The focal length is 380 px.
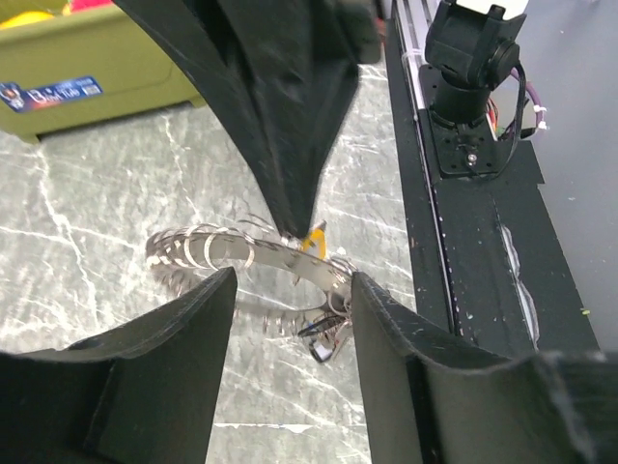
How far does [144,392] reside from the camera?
0.217 feet

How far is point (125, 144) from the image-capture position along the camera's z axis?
0.534 metres

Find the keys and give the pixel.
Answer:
[328,333]

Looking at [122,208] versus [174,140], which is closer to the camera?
[122,208]

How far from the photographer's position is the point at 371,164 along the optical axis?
1.538 ft

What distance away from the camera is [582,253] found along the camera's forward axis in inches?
14.88

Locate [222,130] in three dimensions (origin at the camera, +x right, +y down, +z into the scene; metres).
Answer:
(-0.119, -0.144, 0.527)

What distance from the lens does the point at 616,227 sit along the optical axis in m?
0.389

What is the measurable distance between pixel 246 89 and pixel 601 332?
385 millimetres

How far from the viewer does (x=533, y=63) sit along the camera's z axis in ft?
1.720

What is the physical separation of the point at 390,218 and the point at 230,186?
0.661 feet

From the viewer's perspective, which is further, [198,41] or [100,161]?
[100,161]

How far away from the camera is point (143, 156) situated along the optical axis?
1.702 ft

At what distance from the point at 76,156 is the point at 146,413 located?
1.875 feet

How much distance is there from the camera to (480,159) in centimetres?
44.2

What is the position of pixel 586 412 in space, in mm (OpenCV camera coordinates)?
(22, 14, 30)

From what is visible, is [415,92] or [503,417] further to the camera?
[415,92]

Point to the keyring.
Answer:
(233, 249)

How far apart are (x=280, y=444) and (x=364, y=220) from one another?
9.42 inches
